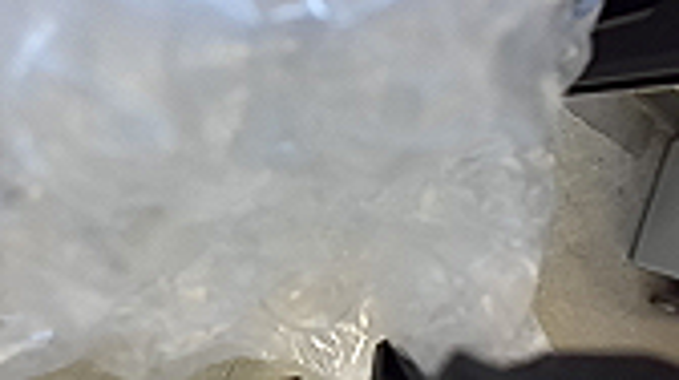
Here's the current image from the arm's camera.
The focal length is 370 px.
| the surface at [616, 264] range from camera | 109.8 cm |
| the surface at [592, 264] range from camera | 106.1 cm |
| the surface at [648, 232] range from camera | 110.6 cm |
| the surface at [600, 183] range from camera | 103.3 cm |
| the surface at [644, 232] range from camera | 111.2 cm |
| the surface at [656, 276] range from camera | 117.5 cm |
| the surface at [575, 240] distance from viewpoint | 102.6 cm |
